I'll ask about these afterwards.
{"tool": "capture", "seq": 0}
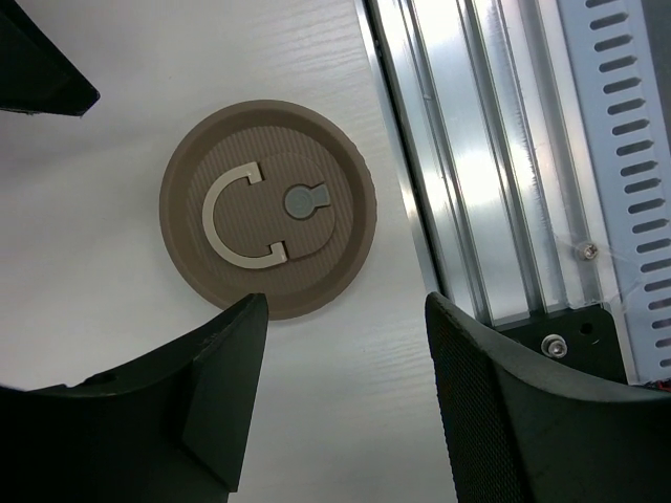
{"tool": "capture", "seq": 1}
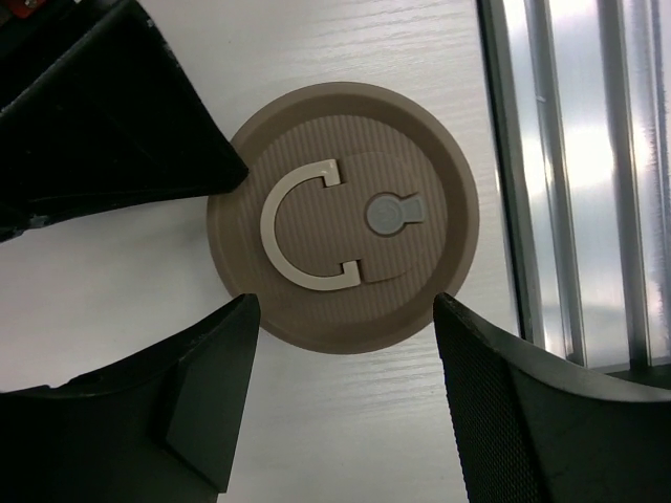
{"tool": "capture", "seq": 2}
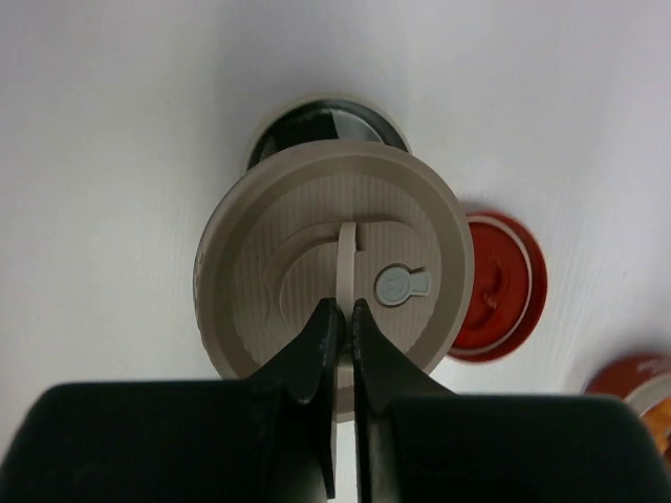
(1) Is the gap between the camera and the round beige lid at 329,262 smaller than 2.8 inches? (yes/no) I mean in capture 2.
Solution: No
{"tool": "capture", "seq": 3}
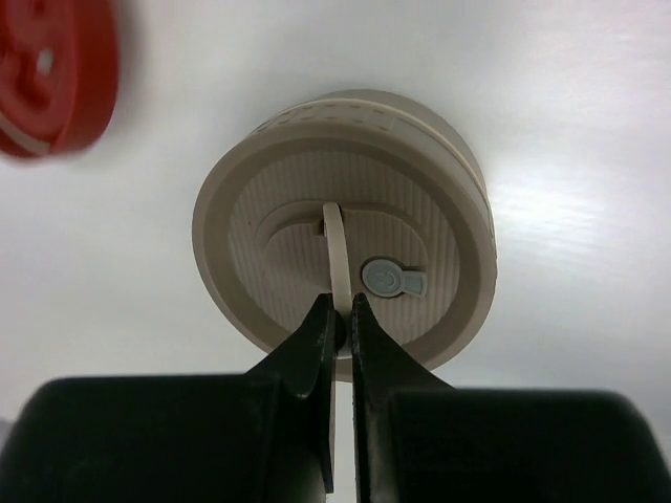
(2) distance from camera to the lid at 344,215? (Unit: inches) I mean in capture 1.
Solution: Maybe 6.8 inches.
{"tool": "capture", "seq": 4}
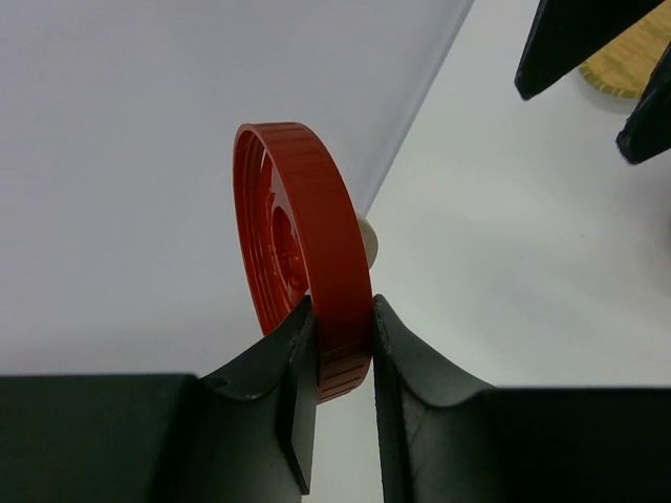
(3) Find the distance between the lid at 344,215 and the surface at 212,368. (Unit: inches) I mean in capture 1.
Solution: 3.6 inches
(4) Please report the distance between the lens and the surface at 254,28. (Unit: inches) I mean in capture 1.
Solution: Somewhere near 7.0 inches.
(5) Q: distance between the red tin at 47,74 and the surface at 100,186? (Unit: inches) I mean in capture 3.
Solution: roughly 2.9 inches
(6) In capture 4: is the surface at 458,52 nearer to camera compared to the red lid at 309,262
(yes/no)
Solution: No
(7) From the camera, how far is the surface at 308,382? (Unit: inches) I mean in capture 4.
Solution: Estimated at 4.2 inches.
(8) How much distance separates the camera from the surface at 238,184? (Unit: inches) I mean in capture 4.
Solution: Roughly 7.9 inches from the viewpoint.
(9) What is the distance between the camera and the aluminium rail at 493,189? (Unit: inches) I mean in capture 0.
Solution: Roughly 8.8 inches.
